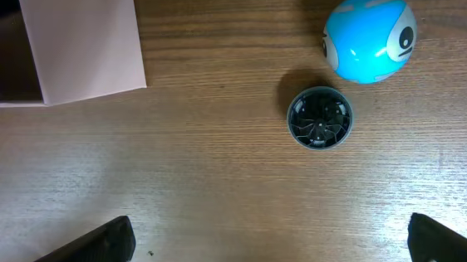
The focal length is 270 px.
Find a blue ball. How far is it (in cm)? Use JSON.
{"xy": [370, 32], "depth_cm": 16.3}
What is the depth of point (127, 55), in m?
0.223
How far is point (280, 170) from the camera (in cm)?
25.9
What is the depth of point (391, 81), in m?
0.222
